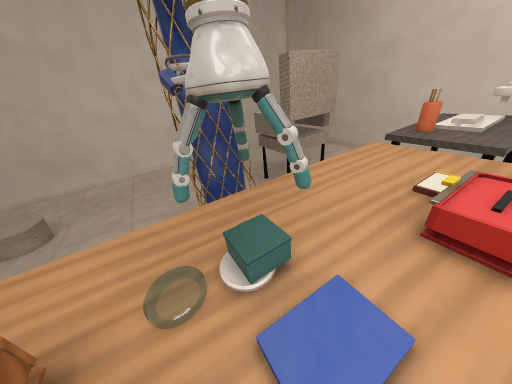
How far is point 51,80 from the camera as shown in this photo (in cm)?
230.5

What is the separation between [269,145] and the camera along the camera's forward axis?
6.939ft

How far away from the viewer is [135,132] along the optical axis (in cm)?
293.9

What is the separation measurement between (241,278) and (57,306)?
329 millimetres

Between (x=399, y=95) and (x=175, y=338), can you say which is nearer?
(x=175, y=338)

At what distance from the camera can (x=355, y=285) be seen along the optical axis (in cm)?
30.0

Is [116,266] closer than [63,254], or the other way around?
[116,266]

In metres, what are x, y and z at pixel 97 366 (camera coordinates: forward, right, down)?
(0.243, -0.209, 0.230)

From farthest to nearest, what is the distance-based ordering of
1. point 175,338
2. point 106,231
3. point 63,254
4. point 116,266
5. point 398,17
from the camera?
point 398,17
point 106,231
point 63,254
point 116,266
point 175,338

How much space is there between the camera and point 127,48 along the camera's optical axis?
2.543m

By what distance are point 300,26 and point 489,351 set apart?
4387 mm

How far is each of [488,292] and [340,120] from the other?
344.4cm

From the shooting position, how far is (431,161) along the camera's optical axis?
661 mm

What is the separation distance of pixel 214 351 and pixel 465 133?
1.599 metres

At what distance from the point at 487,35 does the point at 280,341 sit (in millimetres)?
3017

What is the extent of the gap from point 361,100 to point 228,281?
336.2cm

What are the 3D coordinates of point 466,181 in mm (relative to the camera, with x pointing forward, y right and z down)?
(390, 445, -22)

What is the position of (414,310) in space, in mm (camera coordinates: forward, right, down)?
(260, 223, 167)

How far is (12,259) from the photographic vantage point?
1628 millimetres

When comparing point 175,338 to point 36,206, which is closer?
point 175,338

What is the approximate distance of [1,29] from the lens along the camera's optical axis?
6.553 ft

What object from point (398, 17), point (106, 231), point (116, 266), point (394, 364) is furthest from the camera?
point (398, 17)

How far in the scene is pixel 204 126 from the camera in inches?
41.75
